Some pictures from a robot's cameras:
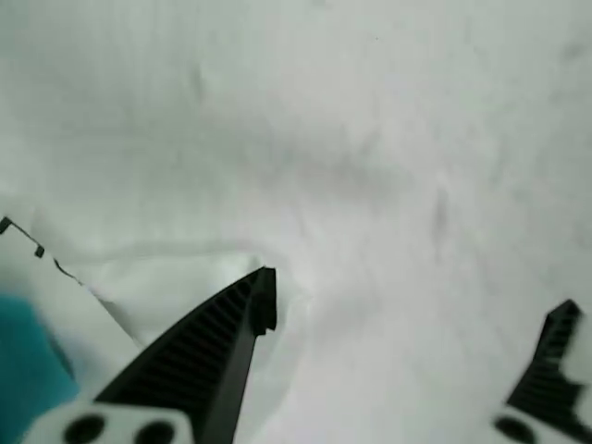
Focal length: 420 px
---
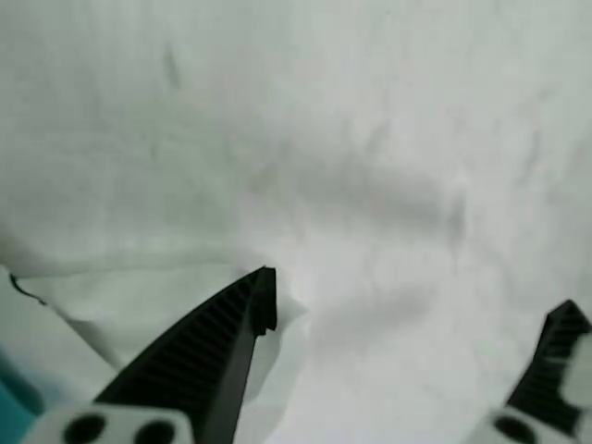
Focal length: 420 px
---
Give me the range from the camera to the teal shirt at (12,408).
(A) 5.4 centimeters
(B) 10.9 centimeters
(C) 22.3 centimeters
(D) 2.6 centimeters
B
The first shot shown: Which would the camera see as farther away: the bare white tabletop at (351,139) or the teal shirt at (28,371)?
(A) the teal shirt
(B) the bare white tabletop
B
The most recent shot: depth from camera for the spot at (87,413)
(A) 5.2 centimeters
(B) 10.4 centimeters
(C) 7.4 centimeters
C
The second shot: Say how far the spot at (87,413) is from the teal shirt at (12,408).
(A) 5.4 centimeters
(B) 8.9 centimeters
A
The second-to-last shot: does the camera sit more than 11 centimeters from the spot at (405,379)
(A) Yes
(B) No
A
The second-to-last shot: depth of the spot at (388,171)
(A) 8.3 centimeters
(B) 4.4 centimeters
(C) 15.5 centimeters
C
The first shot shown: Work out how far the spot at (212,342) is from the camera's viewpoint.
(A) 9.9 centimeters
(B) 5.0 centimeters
A
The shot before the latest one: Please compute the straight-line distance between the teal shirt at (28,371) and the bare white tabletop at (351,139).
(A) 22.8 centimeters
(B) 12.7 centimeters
B
